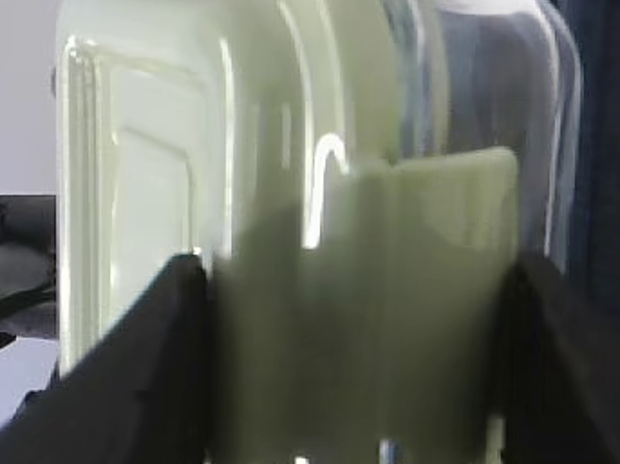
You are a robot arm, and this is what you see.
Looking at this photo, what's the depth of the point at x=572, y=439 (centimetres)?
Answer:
8 cm
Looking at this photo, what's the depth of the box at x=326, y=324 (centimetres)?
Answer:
10 cm
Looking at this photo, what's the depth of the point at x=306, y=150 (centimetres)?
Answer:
10 cm
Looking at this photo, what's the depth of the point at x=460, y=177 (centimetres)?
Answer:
10 cm
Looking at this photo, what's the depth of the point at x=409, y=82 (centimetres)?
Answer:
10 cm
